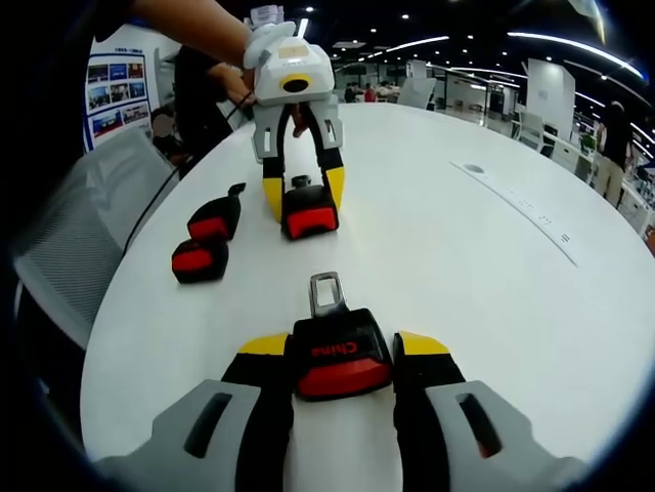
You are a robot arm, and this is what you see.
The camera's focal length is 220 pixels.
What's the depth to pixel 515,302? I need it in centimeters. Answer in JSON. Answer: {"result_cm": 12.5}
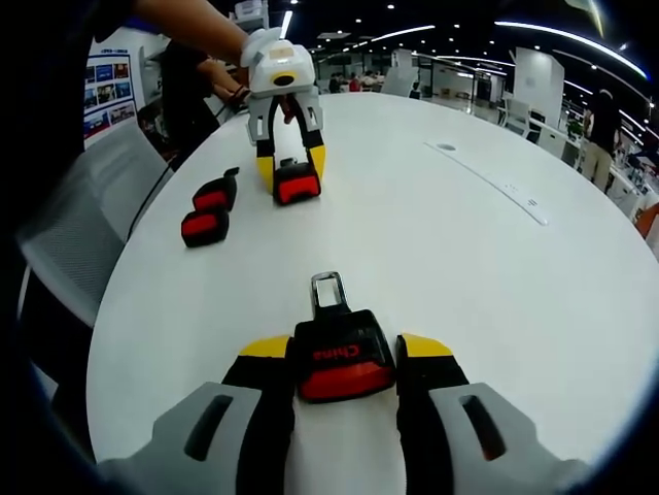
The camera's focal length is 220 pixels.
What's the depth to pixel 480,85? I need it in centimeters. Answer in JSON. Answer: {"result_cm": 366.9}
